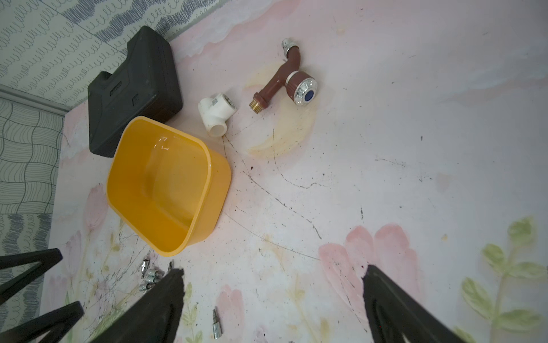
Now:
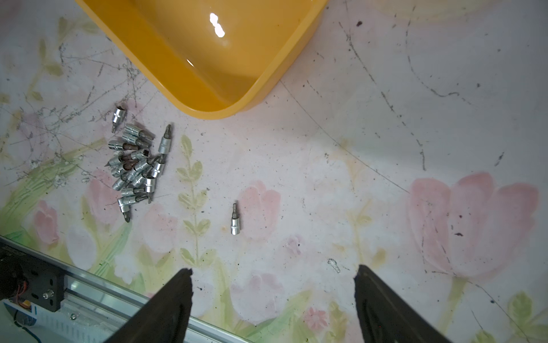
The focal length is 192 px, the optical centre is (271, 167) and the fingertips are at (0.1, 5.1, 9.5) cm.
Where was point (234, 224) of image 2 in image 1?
[215, 328]
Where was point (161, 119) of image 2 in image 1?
[167, 259]
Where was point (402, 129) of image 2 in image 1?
[296, 215]
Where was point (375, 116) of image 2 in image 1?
[278, 213]
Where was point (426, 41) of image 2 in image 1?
[286, 163]
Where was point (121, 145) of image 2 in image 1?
[145, 286]
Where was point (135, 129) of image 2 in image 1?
[153, 271]
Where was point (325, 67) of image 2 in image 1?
[243, 195]
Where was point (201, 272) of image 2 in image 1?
out of view
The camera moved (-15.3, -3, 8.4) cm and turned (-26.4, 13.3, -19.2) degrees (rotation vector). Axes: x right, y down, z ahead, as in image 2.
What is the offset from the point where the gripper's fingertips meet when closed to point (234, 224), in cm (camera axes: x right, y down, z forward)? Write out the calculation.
Same point in image 1: (215, 328)
Lens distortion: small
With the camera's turn undone = (215, 328) rotated by (26.4, -13.3, 19.2) degrees = (148, 195)
Parallax in x = 148 - 234 = -86 px
Pixels from centre = 148 - 271 = -123 px
Depth = (focal length * move right - pixels from centre * move ahead) / parallax = (192 * (-15.3) - (-123) * 8.4) / (-86) = (-2937.6 - (-1033.2)) / (-86) = -1904.4 / (-86) = 22.1 cm
Right of the camera ≈ -4.2 cm
Down from the camera ≈ 6.1 cm
Offset = (right, down, depth) - fingertips = (-4.2, 6.1, 22.1) - (0.1, 5.1, 9.5) = (-4.3, 1.0, 12.6) cm
Is that point where the fingertips would close? no
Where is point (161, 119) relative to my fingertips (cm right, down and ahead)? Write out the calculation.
Same point in image 1: (167, 259)
Lens distortion: small
With the camera's turn undone = (167, 259) rotated by (26.4, -13.3, 19.2) degrees = (97, 123)
Parallax in x = 97 - 161 = -64 px
Pixels from centre = 97 - 271 = -174 px
Depth = (focal length * move right - pixels from centre * move ahead) / parallax = (192 * (-15.3) - (-174) * 8.4) / (-64) = (-2937.6 - (-1461.6)) / (-64) = -1476 / (-64) = 23.1 cm
Right of the camera ≈ -13.2 cm
Down from the camera ≈ -5.4 cm
Offset = (right, down, depth) - fingertips = (-13.2, -5.4, 23.1) - (0.1, 5.1, 9.5) = (-13.3, -10.5, 13.6) cm
Is that point where the fingertips would close? no
